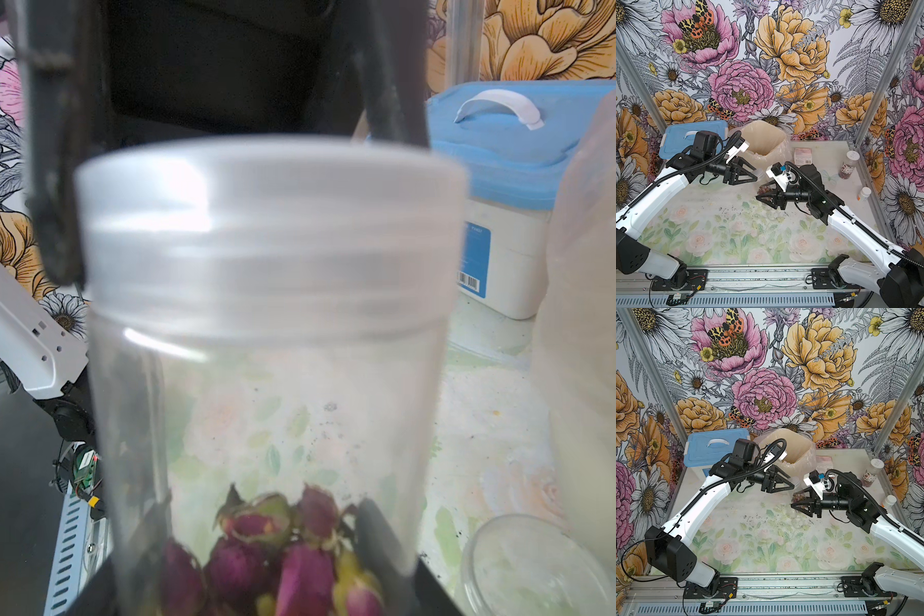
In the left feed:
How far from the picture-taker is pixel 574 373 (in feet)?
0.57

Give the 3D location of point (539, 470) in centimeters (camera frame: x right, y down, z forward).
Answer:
(21.1, 14.1, 35.0)

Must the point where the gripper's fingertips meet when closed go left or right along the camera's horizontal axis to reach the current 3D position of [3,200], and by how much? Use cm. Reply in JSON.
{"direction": "left", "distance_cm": 48.0}

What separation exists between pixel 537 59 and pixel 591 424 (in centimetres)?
61.7

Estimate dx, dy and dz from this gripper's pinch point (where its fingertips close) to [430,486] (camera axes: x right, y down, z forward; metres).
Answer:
(0.130, 0.110, 0.262)

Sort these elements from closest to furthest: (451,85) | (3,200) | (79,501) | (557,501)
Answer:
(557,501)
(79,501)
(3,200)
(451,85)

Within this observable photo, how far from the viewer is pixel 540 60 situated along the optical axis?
23.41 inches

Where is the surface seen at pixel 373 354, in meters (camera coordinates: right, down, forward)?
(0.010, 0.008, 0.060)

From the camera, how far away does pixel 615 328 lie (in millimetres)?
156

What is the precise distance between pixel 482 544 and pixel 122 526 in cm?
17.2

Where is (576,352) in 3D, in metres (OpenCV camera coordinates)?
(0.116, 0.019, 0.171)

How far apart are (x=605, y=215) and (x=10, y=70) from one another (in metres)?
0.66

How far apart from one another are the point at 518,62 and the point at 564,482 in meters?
0.60

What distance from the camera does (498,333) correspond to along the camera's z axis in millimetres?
468

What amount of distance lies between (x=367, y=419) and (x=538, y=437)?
1.272 ft

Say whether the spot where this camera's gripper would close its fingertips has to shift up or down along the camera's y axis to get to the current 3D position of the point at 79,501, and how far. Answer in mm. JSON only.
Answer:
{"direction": "down", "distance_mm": 182}

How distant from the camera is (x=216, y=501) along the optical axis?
55mm

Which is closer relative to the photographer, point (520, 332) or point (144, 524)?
point (144, 524)

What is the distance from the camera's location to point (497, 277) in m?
0.46

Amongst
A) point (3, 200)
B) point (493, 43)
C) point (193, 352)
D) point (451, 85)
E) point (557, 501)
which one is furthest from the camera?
point (451, 85)

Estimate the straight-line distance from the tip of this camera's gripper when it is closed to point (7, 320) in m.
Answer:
0.33

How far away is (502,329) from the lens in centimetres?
47.3

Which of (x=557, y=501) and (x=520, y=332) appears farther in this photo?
(x=520, y=332)

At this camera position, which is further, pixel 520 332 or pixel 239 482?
pixel 520 332

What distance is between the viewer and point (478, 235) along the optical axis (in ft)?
1.49

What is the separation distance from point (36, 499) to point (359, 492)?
0.56 m

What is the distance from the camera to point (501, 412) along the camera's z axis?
1.299 feet
